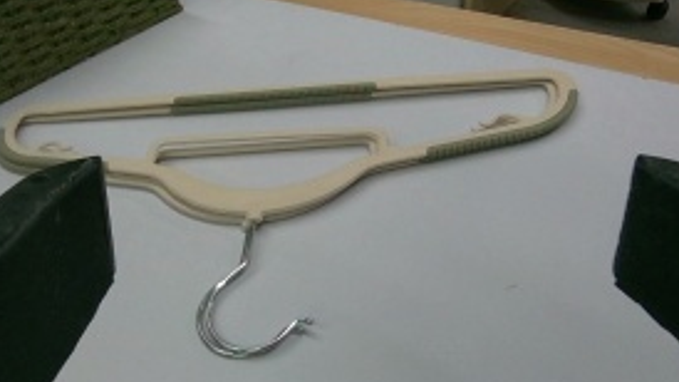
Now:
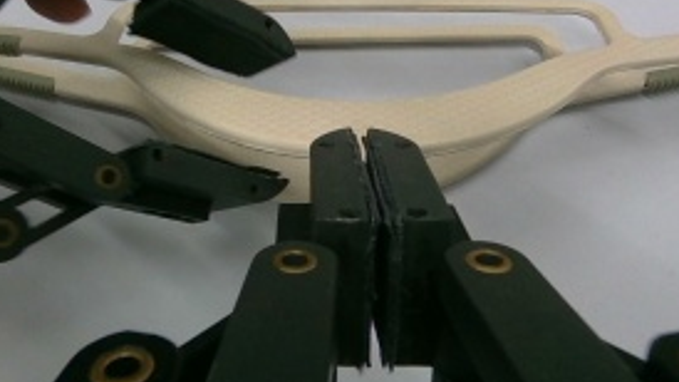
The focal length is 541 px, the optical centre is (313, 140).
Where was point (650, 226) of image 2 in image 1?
[409, 220]
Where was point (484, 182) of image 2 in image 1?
[327, 206]
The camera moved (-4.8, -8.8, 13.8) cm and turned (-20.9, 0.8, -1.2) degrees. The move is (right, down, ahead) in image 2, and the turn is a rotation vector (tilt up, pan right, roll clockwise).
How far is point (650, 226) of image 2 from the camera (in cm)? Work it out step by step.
Same point in image 1: (409, 220)
Lens distortion: small
With the camera's turn undone = (409, 220) rotated by (20.9, -0.8, 1.2) degrees = (403, 22)
Parallax in x = 403 - 650 = -247 px
Pixels from centre = 403 - 313 = 90 px
Depth = (focal length · move right - pixels from centre · move ahead) / parallax = (541 · (-4.8) - 90 · 13.8) / (-247) = (-2596.8 - 1242) / (-247) = -3838.8 / (-247) = 15.5 cm
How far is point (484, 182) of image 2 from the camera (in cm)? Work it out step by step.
Same point in image 1: (327, 206)
Lens distortion: small
With the camera's turn undone = (327, 206) rotated by (20.9, -0.8, 1.2) degrees = (320, 6)
Parallax in y = 6 - 182 = -176 px
Pixels from centre = 6 - 140 = -134 px
Depth = (focal length · move down - pixels from centre · move ahead) / parallax = (541 · (-8.8) - (-134) · 13.8) / (-176) = (-4760.8 - (-1849.2)) / (-176) = -2911.6 / (-176) = 16.5 cm
